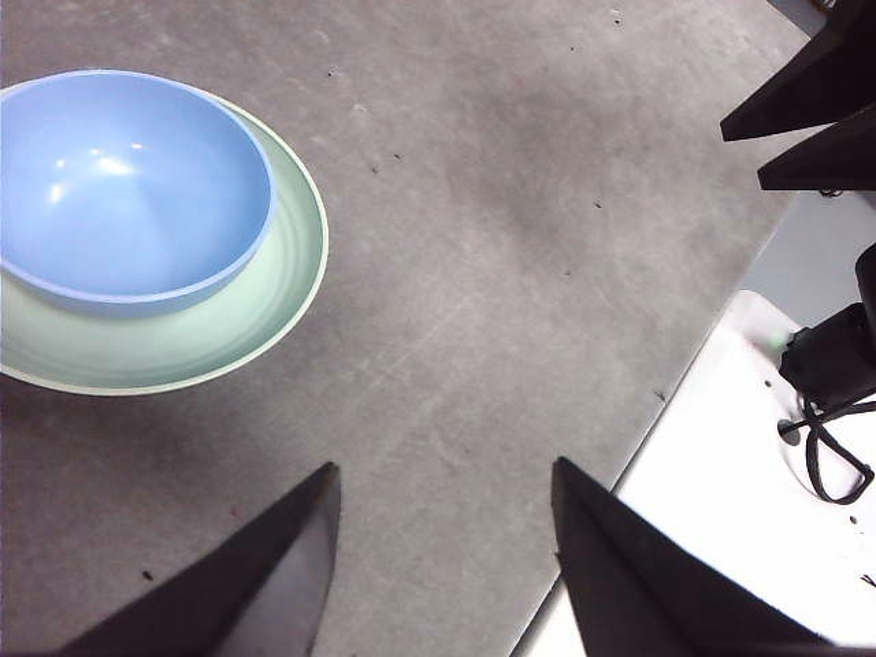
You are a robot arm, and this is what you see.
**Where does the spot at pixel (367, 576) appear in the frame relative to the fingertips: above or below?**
The spot at pixel (367, 576) appears below the fingertips in the frame.

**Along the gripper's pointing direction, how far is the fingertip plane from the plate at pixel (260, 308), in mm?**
It's 185 mm.

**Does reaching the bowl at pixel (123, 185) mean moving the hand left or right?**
Hmm, left.

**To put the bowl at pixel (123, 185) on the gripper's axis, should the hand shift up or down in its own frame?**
In gripper coordinates, pointing straight at the bowl at pixel (123, 185) requires the gripper to move up.

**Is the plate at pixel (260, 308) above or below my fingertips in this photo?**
In the photo, the plate at pixel (260, 308) is above the fingertips.

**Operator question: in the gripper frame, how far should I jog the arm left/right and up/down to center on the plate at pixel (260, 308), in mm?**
The gripper should go 93 mm to the left and 27 mm down.

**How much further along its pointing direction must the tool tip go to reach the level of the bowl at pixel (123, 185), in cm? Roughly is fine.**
Looks like 22 cm.

